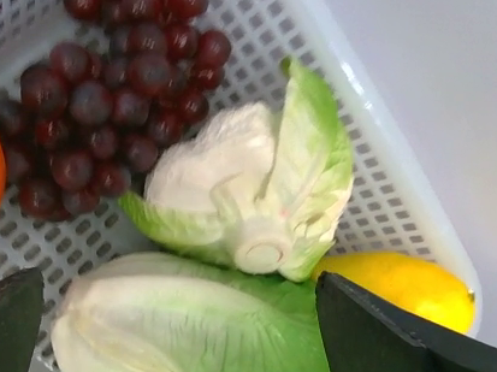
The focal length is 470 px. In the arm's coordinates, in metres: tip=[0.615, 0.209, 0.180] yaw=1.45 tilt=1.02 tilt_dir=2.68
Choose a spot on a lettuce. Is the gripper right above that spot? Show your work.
Lettuce: pixel (196, 359)
Going straight down, the gripper lands at: (85, 270)
Gap right in the image: about 0.041 m
Gap up in the image: about -0.039 m
Image right, in the arm's axes = (cos(yaw), sin(yaw)) = (cos(1.45), sin(1.45)) = (0.121, 0.993)
Image up, in the arm's axes = (-sin(yaw), cos(yaw)) = (-0.993, 0.121)
Move = gap right * image right + gap up * image up = 0.041 * (0.121, 0.993) + (-0.039) * (-0.993, 0.121) = (0.044, 0.036) m
Target = tip + move = (0.615, 0.209) + (0.044, 0.036) = (0.659, 0.245) m
Distance to move = sqrt(0.044^2 + 0.036^2) = 0.057 m
Lined up (within 0.02 m)? 0.057 >= 0.02, so no
